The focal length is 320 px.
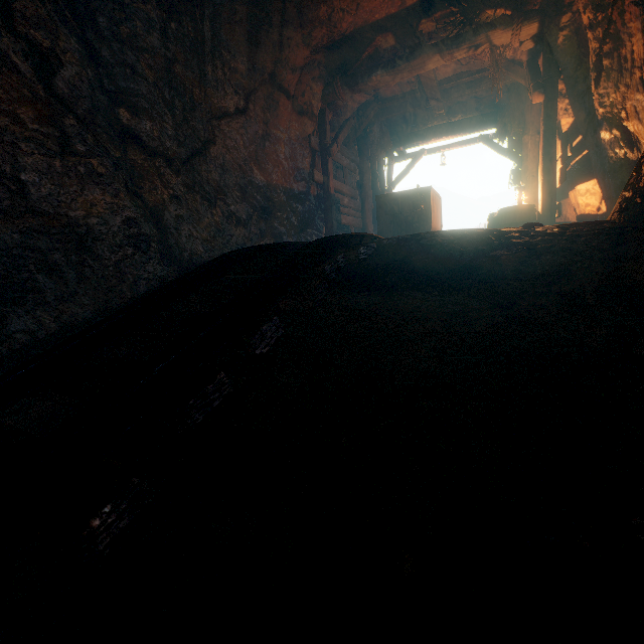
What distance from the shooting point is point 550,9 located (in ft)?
15.8

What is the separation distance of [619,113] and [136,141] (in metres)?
5.85

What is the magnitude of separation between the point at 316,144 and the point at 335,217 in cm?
161

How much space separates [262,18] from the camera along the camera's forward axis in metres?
5.27

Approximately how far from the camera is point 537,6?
4.94m

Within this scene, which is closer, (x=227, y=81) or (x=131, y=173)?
(x=131, y=173)

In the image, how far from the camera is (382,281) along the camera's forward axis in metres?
2.40

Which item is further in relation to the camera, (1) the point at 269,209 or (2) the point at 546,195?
(1) the point at 269,209

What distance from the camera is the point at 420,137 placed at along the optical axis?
416 inches

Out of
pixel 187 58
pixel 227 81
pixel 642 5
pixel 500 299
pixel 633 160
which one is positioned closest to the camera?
pixel 500 299

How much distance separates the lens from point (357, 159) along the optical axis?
9.34 meters

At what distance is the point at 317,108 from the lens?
6.82m

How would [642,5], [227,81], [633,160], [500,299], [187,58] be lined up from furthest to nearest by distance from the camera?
[227,81] > [187,58] > [633,160] > [642,5] > [500,299]

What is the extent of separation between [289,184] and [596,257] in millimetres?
6166

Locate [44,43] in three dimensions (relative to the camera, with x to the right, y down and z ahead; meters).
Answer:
(-2.52, -2.53, 2.93)

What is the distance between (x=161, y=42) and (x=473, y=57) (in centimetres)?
619

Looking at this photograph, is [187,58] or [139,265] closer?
[139,265]

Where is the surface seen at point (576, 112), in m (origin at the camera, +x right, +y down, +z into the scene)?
(3.87, -3.20, 4.91)

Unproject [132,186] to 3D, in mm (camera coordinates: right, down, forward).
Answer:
(-2203, -1572, 3740)

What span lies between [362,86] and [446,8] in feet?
5.79

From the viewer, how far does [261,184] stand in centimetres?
635

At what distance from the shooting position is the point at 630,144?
13.0 ft

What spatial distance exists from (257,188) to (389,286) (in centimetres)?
495
